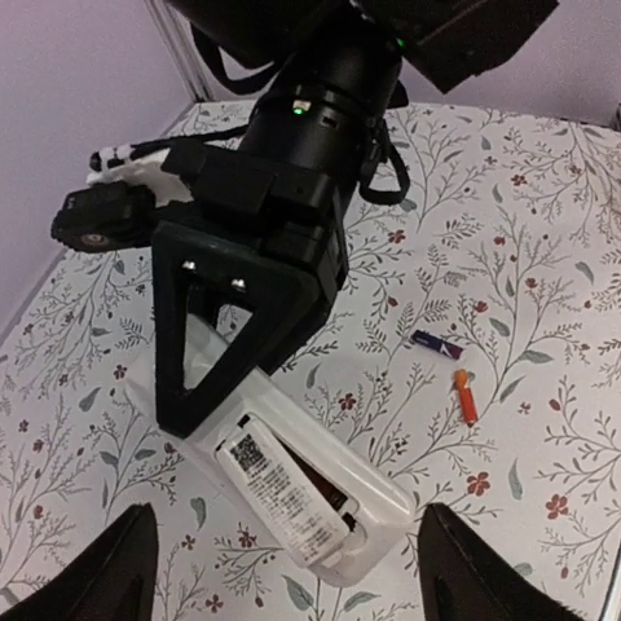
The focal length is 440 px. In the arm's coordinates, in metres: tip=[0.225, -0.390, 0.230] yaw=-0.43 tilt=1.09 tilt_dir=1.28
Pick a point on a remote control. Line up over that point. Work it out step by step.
Remote control: pixel (303, 498)
Going straight down, the gripper lands at: (334, 551)
Offset right in the image ≈ -0.010 m
Offset up in the image ≈ 0.020 m
Image right, in the arm's axes = (cos(yaw), sin(yaw)) = (cos(-0.43), sin(-0.43)) = (0.909, -0.417)
Image up, in the arm's axes = (-sin(yaw), cos(yaw)) = (0.417, 0.909)
Move = offset right · image right + offset up · image up = -0.010 · (0.909, -0.417) + 0.020 · (0.417, 0.909) = (-0.001, 0.022) m
Target = tip + move = (0.225, -0.390) + (-0.001, 0.022) = (0.224, -0.368) m
Length of the move = √((-0.001)² + 0.022²) = 0.022 m
Lined up before moving (within 0.02 m)? 0.022 ≥ 0.02, so no
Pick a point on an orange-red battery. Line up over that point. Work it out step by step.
Orange-red battery: pixel (466, 397)
Going straight down, the gripper lands at: (334, 551)
Offset right in the image ≈ 0.082 m
Offset up in the image ≈ 0.117 m
Image right, in the arm's axes = (cos(yaw), sin(yaw)) = (cos(-0.43), sin(-0.43)) = (0.909, -0.417)
Image up, in the arm's axes = (-sin(yaw), cos(yaw)) = (0.417, 0.909)
Move = offset right · image right + offset up · image up = 0.082 · (0.909, -0.417) + 0.117 · (0.417, 0.909) = (0.123, 0.072) m
Target = tip + move = (0.225, -0.390) + (0.123, 0.072) = (0.348, -0.318) m
Length of the move = √(0.123² + 0.072²) = 0.143 m
Lined up before moving (within 0.02 m)? 0.143 ≥ 0.02, so no
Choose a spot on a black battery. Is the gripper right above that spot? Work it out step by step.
Black battery: pixel (436, 343)
Going straight down, the gripper lands at: (334, 551)
Offset right in the image ≈ 0.067 m
Offset up in the image ≈ 0.168 m
Image right, in the arm's axes = (cos(yaw), sin(yaw)) = (cos(-0.43), sin(-0.43)) = (0.909, -0.417)
Image up, in the arm's axes = (-sin(yaw), cos(yaw)) = (0.417, 0.909)
Move = offset right · image right + offset up · image up = 0.067 · (0.909, -0.417) + 0.168 · (0.417, 0.909) = (0.131, 0.125) m
Target = tip + move = (0.225, -0.390) + (0.131, 0.125) = (0.356, -0.265) m
Length of the move = √(0.131² + 0.125²) = 0.181 m
Lined up (within 0.02 m)? 0.181 ≥ 0.02, so no
